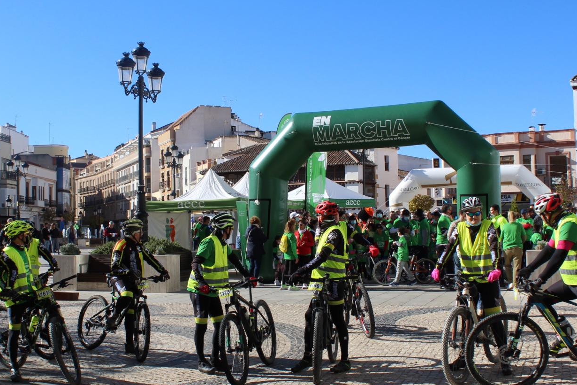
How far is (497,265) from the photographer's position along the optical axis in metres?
9.42

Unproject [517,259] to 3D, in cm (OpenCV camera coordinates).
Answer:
(431, 126, 1348)

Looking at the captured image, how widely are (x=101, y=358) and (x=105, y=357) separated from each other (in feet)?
0.37

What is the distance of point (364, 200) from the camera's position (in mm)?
25962

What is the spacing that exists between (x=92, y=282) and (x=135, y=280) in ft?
26.6

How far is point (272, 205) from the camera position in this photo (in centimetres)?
1709

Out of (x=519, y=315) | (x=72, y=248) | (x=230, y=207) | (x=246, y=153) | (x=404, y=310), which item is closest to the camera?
(x=519, y=315)

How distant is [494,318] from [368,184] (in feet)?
199

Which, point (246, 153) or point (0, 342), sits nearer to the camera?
point (0, 342)

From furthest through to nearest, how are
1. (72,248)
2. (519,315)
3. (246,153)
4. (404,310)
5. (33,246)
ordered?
(246,153) > (72,248) > (404,310) > (33,246) > (519,315)

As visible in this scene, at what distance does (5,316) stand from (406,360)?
7.03 metres

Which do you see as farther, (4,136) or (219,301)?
(4,136)

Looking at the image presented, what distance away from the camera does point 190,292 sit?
280 inches

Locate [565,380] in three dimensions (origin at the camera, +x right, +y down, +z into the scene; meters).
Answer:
(2.57, 1.74, 6.66)

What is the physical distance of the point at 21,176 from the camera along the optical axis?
2851 inches

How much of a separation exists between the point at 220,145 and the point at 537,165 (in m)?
30.3

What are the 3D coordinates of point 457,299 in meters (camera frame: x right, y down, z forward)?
(1.62, 1.03, 6.85)

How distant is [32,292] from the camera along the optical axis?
23.9 feet

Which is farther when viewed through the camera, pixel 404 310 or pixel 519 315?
pixel 404 310

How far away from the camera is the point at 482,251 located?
7192 mm

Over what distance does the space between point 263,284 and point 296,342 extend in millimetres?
7944

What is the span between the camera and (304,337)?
7.77 metres

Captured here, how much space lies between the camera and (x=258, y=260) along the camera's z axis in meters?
15.9
